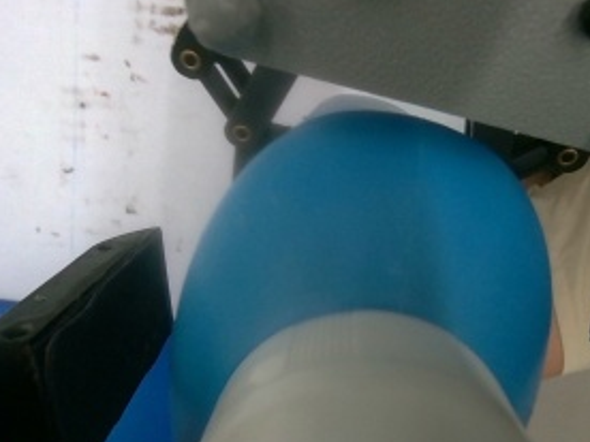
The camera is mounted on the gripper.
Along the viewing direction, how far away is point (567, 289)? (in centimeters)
roughly 41.4cm
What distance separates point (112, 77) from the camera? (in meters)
roughly 0.313m
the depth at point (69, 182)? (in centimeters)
roughly 33.3cm
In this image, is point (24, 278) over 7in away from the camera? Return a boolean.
true
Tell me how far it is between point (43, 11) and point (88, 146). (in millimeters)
roughly 88mm
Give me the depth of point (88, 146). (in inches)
roughly 12.8in
